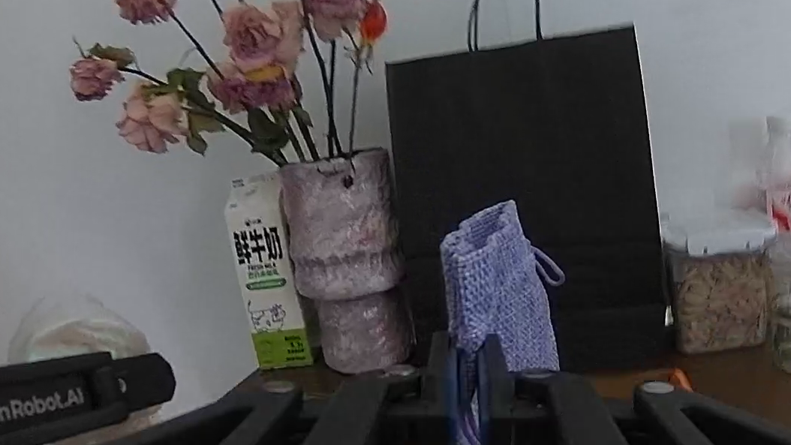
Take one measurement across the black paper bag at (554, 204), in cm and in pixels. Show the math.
Physical span ≈ 24.5 cm
Edges: (400, 222), (654, 194)
Apparent span = √((654 − 400)² + (222 − 194)²) = 256 px
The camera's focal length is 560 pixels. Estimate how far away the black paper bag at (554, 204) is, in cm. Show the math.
Depth = focal length × physical span ÷ apparent span = 560 × 24.5 ÷ 256 = 53.6 cm
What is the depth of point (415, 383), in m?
0.100
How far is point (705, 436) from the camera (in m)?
0.076
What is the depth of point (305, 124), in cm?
52.7
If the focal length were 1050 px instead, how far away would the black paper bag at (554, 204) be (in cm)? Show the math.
Depth = focal length × physical span ÷ apparent span = 1050 × 24.5 ÷ 256 = 100.5 cm
